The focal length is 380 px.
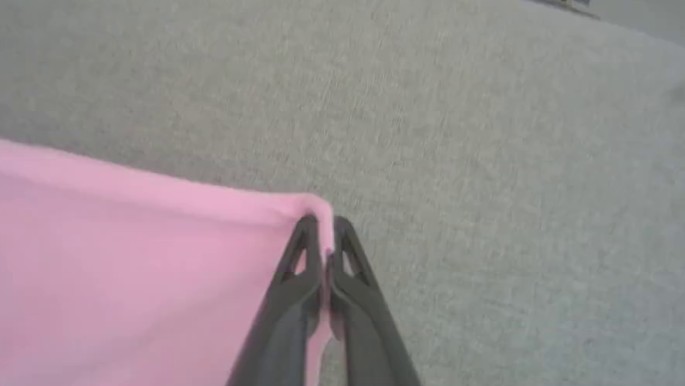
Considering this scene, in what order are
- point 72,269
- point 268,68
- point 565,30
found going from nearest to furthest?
point 72,269 < point 268,68 < point 565,30

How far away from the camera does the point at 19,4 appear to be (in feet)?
0.66

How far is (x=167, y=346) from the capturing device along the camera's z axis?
13.9 centimetres

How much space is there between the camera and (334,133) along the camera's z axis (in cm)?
19.3

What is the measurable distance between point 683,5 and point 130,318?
99.2cm

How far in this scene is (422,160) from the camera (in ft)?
0.64

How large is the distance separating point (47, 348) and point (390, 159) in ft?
0.55

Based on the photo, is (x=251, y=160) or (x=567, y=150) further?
(x=567, y=150)

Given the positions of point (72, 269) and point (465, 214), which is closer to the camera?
point (72, 269)

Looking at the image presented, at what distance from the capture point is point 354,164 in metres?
0.19

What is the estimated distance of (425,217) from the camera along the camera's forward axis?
18.4cm

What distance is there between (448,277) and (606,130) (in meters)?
0.12

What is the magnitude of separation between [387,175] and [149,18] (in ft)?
0.53

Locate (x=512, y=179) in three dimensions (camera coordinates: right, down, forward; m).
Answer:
(0.084, -0.007, 0.196)

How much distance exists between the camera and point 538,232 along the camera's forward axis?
18.8 cm

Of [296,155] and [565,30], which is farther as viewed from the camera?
[565,30]

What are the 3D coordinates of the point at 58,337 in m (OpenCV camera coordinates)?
(-0.109, 0.056, 0.137)

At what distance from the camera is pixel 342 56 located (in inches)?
8.30

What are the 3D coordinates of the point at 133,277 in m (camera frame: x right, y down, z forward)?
(-0.083, 0.034, 0.146)

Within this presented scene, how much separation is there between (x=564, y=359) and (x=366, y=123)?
13.7 centimetres

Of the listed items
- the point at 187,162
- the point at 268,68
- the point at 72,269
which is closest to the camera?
the point at 72,269

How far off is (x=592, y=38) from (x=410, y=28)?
0.371ft

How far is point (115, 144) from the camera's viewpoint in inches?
7.06
